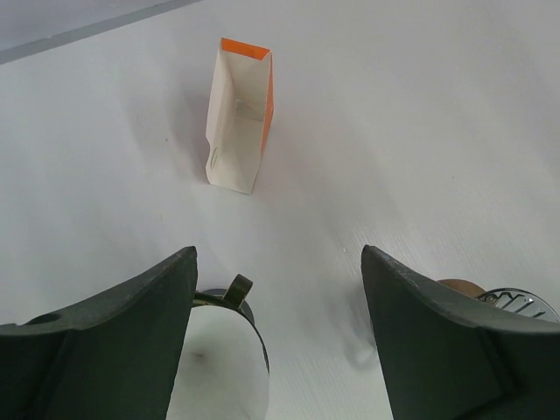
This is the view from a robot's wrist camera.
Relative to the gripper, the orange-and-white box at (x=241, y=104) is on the left.
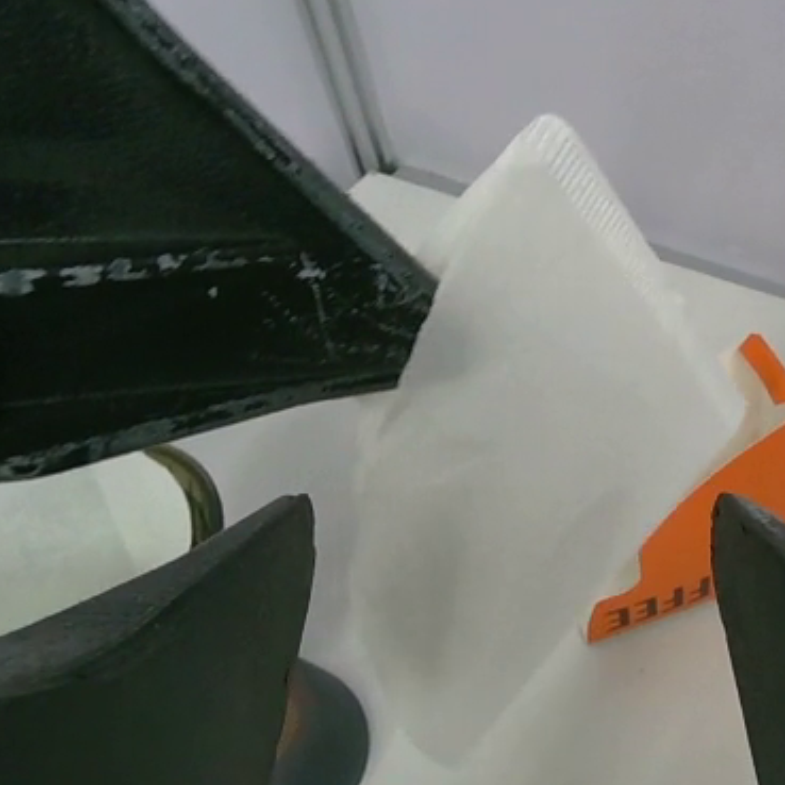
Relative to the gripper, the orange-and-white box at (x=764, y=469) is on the right.
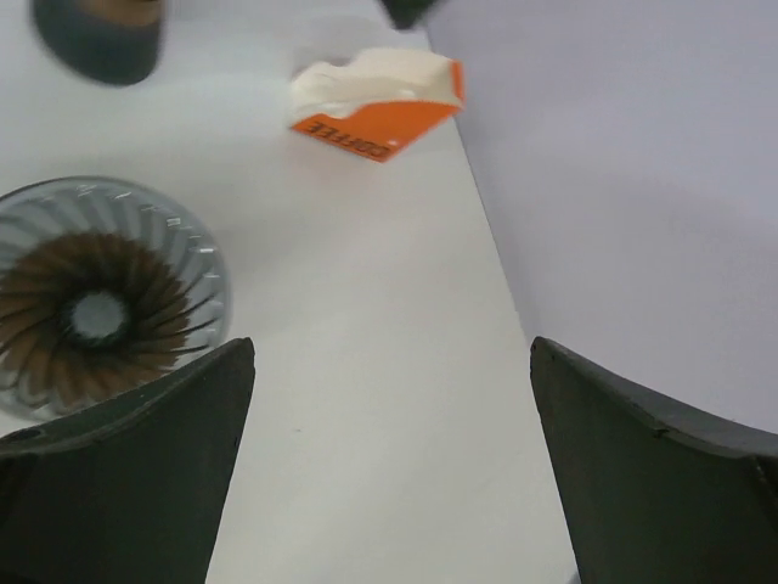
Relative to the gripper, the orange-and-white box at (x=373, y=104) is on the left.
